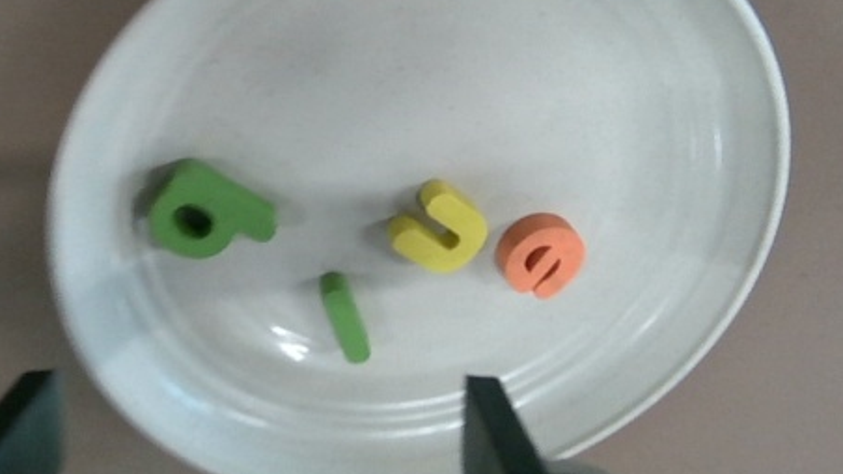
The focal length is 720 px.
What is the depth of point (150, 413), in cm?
21.2
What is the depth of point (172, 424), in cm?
21.7
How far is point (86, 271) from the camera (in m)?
0.191
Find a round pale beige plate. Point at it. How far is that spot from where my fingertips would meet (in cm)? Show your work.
Where the fingertips would meet: pixel (268, 394), depth ≈ 16.4 cm
Round pale beige plate: pixel (648, 15), depth ≈ 18.7 cm
Ahead = object depth − fingertip depth = 18.7 − 16.4 = 2.3 cm
Right of the fingertips ≈ 9.7 cm
Down from the fingertips ≈ -9.0 cm
Total distance = √(ahead² + right² + down²) = √(2.3² + 9.7² + (-9.0)²) = 13.4 cm
